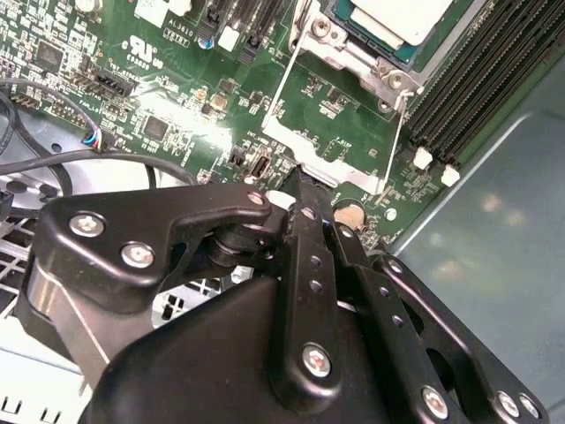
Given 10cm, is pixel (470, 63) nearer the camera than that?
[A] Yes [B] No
B
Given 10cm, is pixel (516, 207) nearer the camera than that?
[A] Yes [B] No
B
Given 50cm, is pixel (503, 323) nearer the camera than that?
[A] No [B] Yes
B
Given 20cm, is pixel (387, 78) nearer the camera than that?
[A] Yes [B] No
A
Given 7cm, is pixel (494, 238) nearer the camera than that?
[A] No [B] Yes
A
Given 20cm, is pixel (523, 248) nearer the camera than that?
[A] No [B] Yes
B
